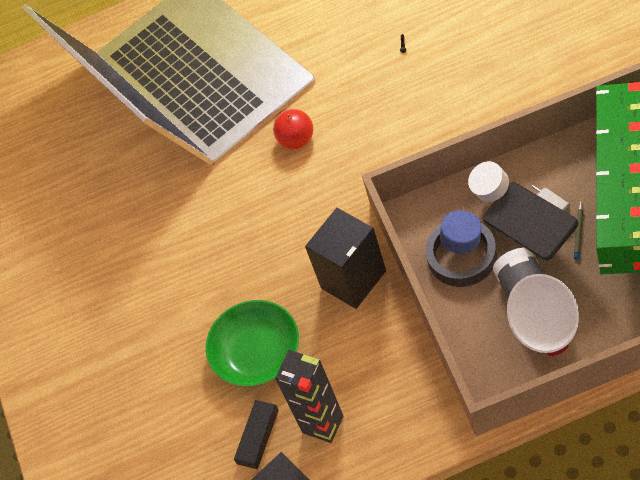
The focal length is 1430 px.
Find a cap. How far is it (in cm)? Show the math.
Location: (488, 181)
Endpoints: (475, 168), (502, 195)
Size in pixels = √((502 - 475)² + (195 - 168)²) = 38 px
Actual size ≈ 5.7 cm
Distance from the camera = focal length · actual size / size in pixels = 1430 · 5.7 / 38 = 214.5 cm
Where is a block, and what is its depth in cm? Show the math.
Location: (256, 434)
Endpoints: (245, 465), (267, 403)
Size in pixels = √((267 - 245)² + (465 - 403)²) = 66 px
Actual size ≈ 9.0 cm
Distance from the camera = focal length · actual size / size in pixels = 1430 · 9.0 / 66 = 195.0 cm
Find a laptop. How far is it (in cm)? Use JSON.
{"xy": [193, 73], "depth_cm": 225.5}
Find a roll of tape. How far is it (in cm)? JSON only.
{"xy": [462, 276], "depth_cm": 196.6}
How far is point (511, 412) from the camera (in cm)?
185.0
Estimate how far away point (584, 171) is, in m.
2.043
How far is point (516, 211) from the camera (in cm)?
197.2
